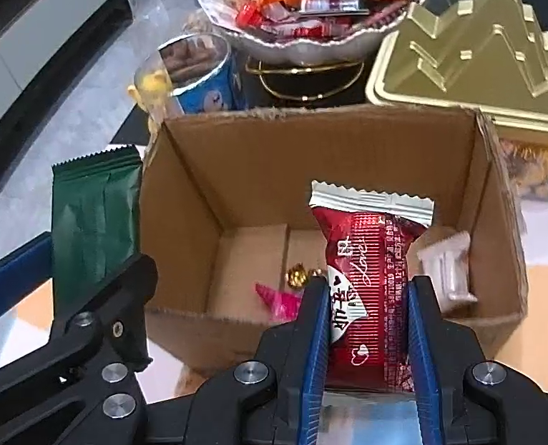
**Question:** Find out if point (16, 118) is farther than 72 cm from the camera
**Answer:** Yes

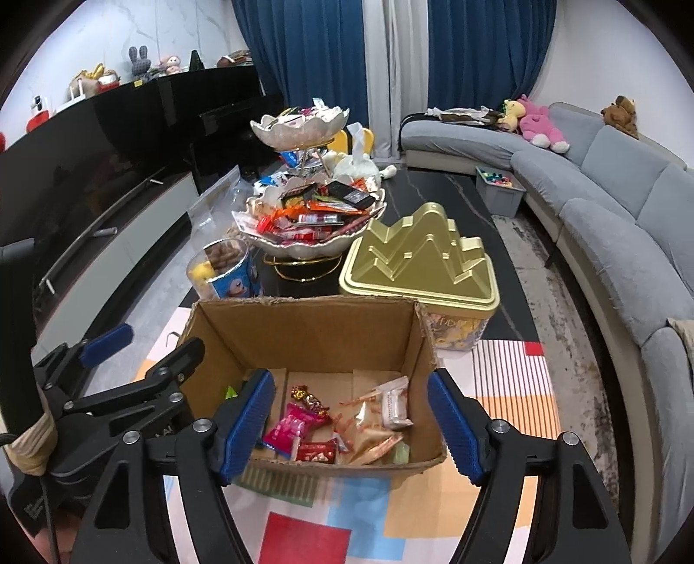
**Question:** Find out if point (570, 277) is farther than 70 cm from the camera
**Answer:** Yes

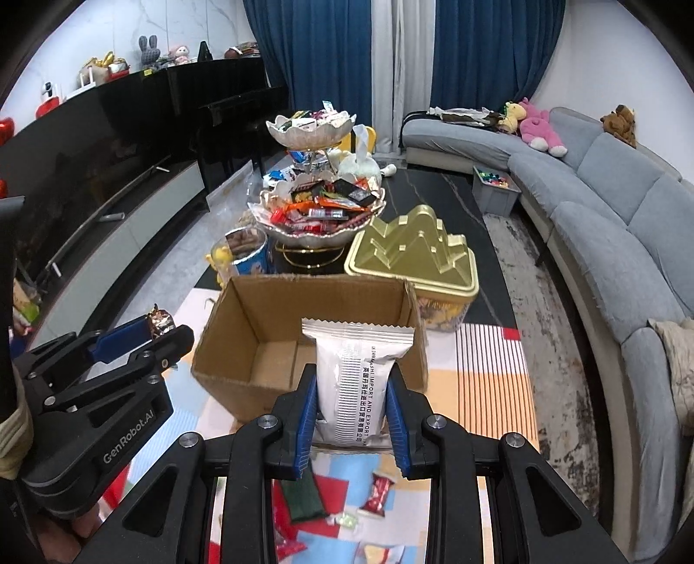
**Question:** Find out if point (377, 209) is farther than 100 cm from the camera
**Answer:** No

